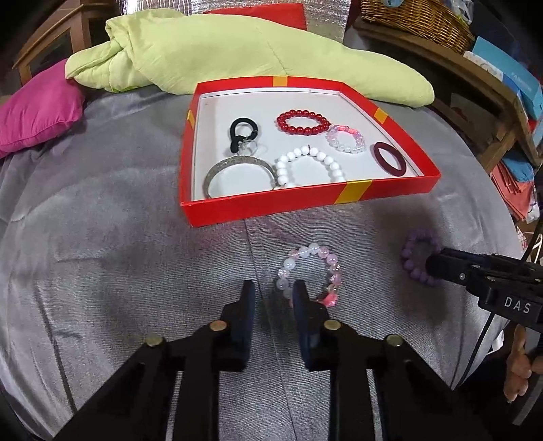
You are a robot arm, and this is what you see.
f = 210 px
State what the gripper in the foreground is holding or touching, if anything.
The foreground gripper doesn't appear to be holding anything, though its open fingers are close to a beaded bracelet.
Report the depth value at the grey bedspread at pixel (119, 237). In cm, please.
14.7cm.
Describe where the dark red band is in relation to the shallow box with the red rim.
The dark red band is inside the shallow red-rimmed box, near its right end.
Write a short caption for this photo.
Sorting bracelets on a bed
